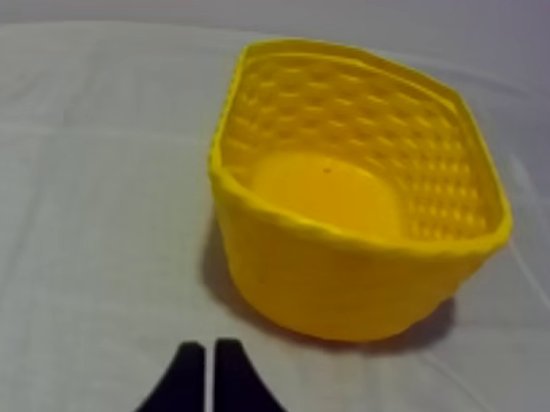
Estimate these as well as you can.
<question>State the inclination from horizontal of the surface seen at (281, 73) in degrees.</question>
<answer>83</answer>
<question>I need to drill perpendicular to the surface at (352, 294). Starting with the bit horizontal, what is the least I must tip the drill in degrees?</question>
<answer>6</answer>
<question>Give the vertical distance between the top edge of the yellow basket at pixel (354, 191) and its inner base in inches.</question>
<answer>4</answer>
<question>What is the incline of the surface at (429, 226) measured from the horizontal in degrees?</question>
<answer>74</answer>
